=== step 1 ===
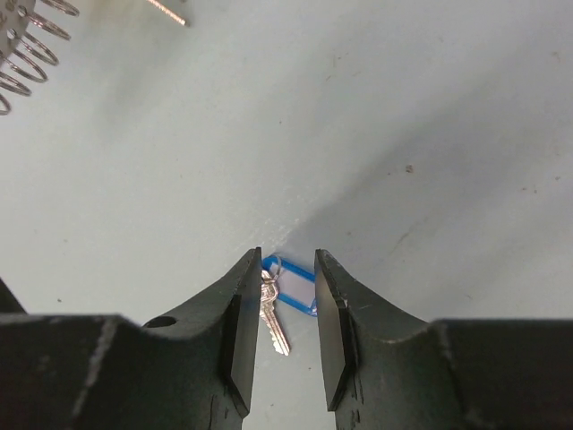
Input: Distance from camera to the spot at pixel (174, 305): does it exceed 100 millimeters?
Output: yep
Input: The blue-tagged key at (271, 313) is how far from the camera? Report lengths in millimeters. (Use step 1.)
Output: 208
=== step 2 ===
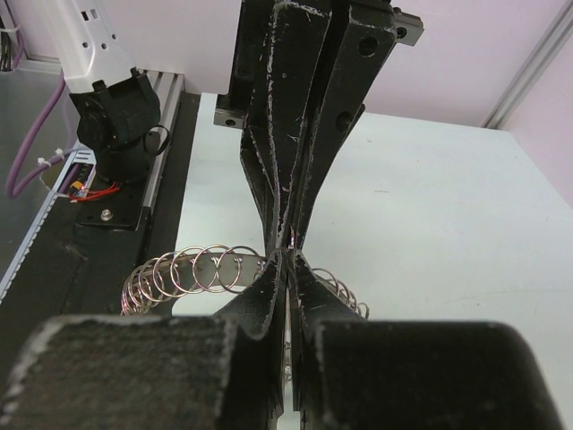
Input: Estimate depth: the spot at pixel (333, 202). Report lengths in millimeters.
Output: 546
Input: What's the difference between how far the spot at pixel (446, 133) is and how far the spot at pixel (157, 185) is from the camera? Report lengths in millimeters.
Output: 243
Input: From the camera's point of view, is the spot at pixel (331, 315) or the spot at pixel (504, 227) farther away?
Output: spot at pixel (504, 227)
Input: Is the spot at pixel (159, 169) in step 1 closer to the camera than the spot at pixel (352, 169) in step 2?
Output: yep
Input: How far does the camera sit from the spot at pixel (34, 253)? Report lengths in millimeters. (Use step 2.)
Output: 395
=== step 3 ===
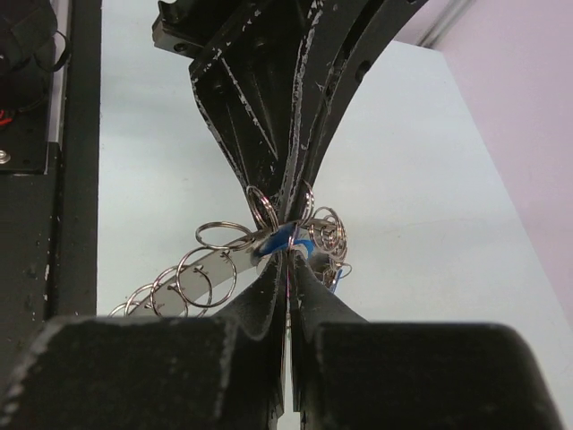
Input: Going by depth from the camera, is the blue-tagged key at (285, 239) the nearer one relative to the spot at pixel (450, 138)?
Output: yep
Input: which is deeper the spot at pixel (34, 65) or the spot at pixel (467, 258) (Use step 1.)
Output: spot at pixel (34, 65)
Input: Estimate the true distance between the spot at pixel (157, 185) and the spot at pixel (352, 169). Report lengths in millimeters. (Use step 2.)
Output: 318
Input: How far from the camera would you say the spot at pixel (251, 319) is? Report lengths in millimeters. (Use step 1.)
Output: 115
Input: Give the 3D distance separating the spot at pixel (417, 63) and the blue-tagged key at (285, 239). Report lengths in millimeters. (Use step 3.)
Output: 740
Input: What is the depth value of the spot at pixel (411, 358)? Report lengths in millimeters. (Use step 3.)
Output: 32
